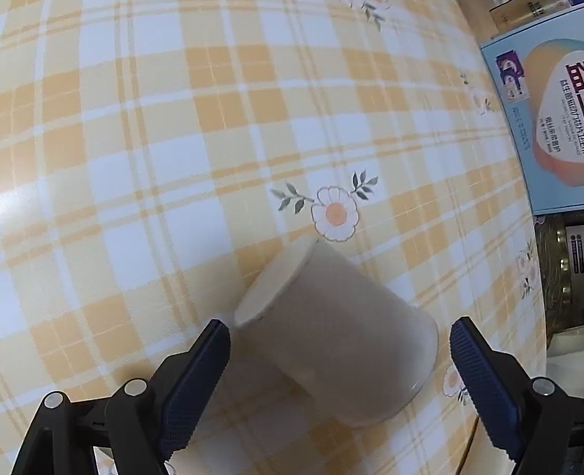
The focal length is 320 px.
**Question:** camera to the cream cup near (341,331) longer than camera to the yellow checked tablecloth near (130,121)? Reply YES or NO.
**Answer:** NO.

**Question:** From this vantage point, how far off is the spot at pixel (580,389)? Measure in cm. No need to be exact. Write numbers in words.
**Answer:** Twenty-nine centimetres.

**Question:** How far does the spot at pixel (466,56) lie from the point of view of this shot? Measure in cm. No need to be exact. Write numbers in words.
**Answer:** Twenty-seven centimetres.

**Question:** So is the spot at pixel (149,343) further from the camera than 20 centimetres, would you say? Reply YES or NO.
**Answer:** NO.

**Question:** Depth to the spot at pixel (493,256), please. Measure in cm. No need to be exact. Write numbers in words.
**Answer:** Twenty-five centimetres.

